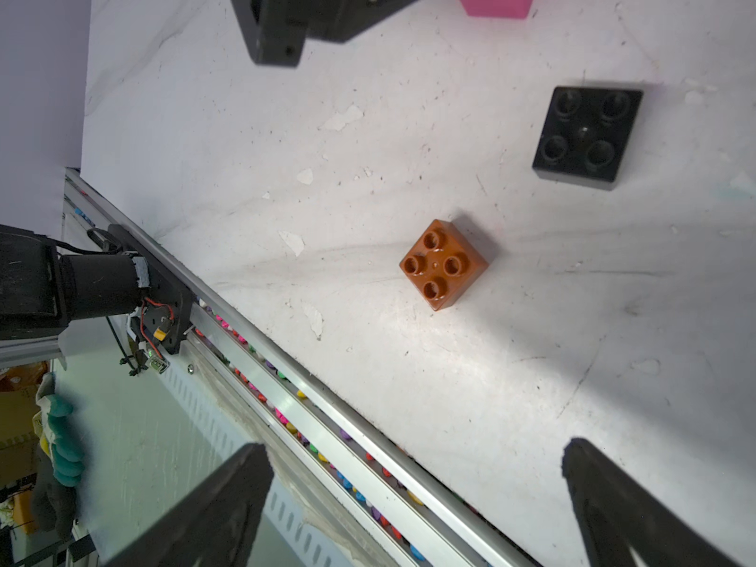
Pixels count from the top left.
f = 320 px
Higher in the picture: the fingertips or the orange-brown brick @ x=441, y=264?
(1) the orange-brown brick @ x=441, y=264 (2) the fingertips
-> 1
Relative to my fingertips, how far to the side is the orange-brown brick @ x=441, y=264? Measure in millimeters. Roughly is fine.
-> Right 13 mm.
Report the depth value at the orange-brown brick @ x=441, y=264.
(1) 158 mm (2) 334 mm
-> 1
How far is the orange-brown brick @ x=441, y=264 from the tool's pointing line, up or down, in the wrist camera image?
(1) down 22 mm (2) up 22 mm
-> 2
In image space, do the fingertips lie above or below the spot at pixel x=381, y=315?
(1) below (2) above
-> 1
